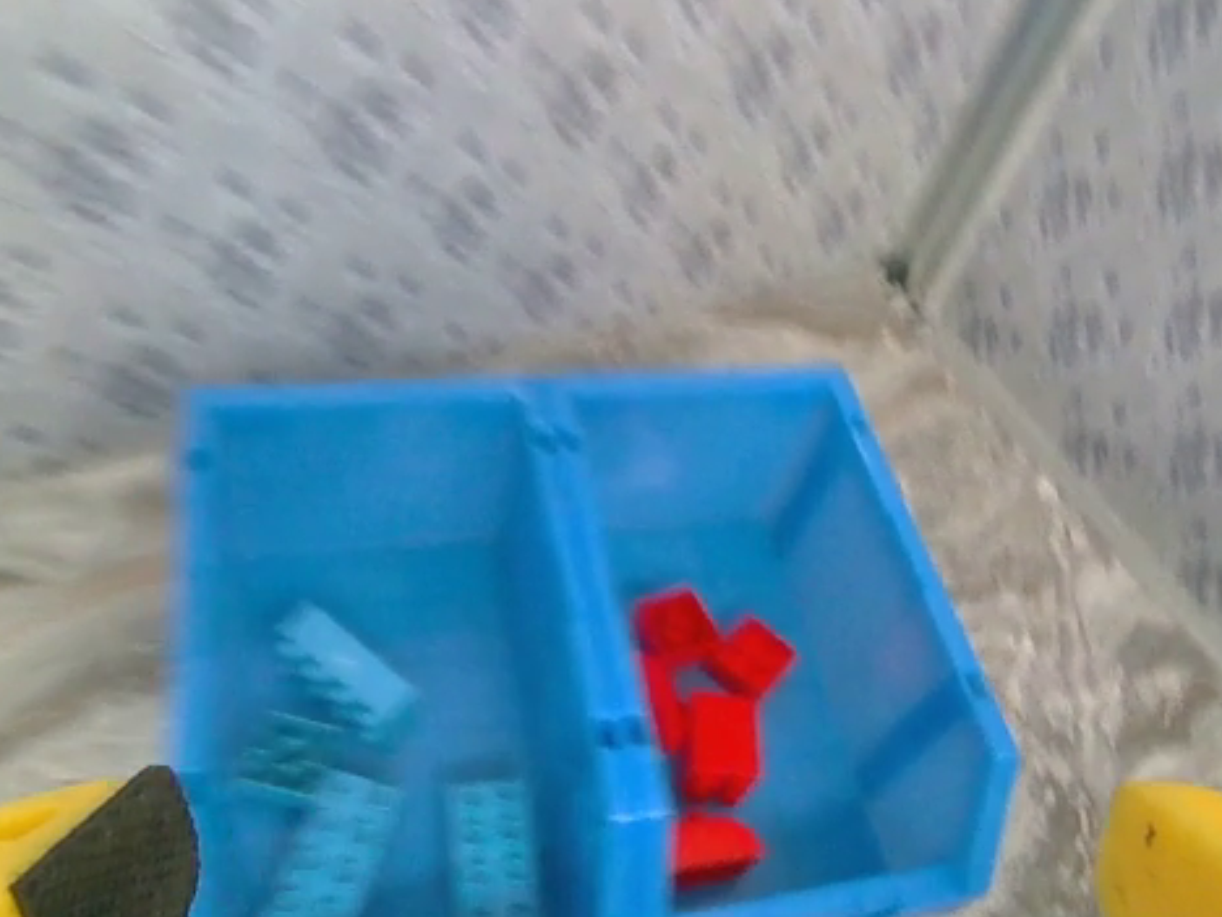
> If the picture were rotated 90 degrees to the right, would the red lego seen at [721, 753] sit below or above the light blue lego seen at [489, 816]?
below
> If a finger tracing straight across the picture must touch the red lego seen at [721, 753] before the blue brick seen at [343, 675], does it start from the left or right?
right
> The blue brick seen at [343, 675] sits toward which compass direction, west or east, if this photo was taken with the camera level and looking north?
west
